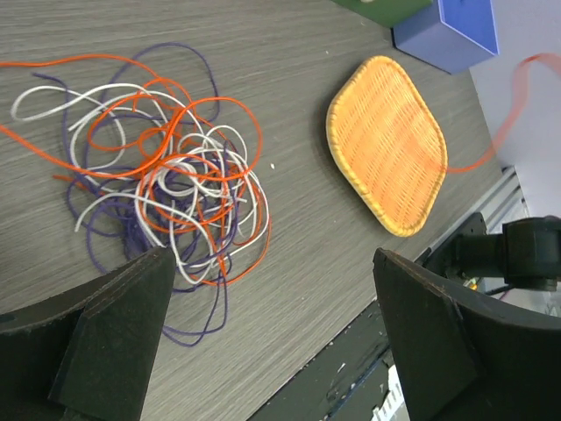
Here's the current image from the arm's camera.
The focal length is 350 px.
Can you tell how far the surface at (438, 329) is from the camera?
From the lens, the surface at (438, 329) is about 3.5 inches away.
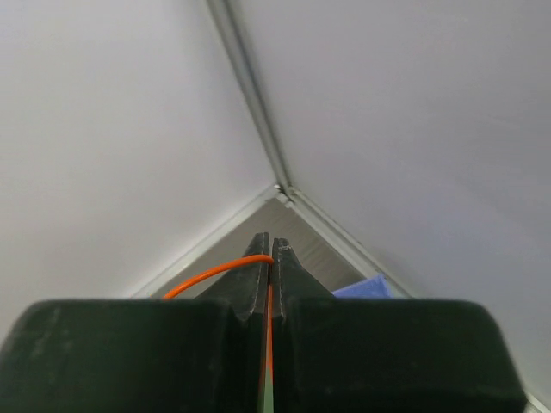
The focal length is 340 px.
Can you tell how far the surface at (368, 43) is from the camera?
From the lens, the surface at (368, 43) is about 11.1 inches away.
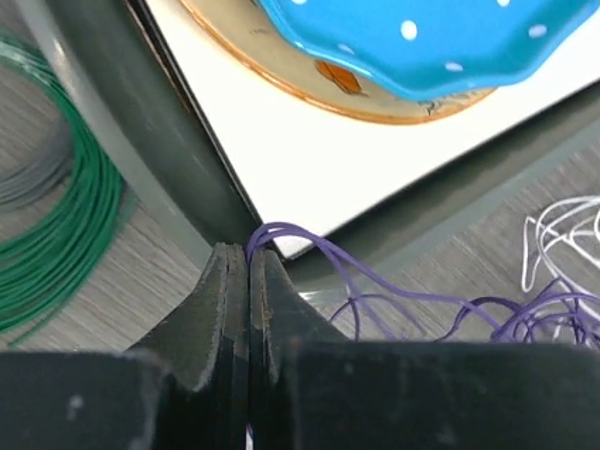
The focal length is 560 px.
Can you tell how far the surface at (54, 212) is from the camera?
From the lens, the surface at (54, 212) is about 9.1 inches away.
